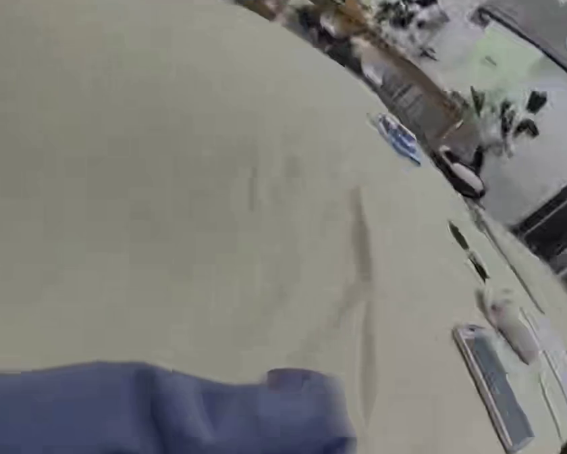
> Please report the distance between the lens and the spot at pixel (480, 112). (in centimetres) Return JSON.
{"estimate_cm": 386.0}
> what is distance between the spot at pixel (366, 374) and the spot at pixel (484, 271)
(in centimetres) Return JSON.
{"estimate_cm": 45.8}
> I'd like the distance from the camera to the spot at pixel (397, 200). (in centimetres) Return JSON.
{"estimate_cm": 55.6}
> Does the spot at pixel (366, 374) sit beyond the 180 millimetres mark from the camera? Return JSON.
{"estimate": true}
